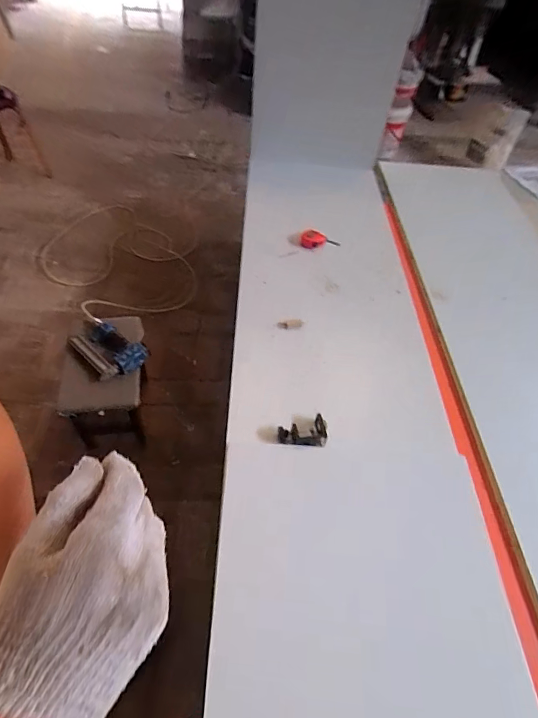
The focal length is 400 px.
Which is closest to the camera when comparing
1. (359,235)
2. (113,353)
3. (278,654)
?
(278,654)

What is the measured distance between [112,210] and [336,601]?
2548 mm

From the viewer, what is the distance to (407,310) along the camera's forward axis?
1465 millimetres

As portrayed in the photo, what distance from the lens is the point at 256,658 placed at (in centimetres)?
87.4

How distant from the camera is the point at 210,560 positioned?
4.454ft

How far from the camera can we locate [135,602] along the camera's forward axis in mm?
224

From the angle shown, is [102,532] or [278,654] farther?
[278,654]

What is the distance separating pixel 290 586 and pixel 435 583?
1.073ft

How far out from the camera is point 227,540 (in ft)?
3.262

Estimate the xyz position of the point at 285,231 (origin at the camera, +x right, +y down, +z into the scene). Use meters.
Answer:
(0.068, -0.525, 1.668)

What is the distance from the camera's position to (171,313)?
194.3 cm

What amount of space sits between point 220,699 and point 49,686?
812 mm

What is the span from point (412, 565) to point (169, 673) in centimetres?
76.9

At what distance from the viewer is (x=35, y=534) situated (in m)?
0.236

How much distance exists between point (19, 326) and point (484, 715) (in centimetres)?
216.0

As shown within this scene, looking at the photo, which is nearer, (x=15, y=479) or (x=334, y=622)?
(x=15, y=479)

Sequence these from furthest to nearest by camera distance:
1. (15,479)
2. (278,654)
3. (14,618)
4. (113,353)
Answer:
(113,353)
(278,654)
(15,479)
(14,618)

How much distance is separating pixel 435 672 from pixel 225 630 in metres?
0.447

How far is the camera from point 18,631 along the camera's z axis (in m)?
0.202

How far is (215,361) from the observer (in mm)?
1792

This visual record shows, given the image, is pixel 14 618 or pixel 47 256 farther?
pixel 47 256

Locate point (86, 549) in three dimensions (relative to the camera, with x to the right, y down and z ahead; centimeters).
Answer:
(-9.7, 10.1, 21.5)

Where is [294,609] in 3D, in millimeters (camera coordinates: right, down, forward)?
(59, 573, 928)
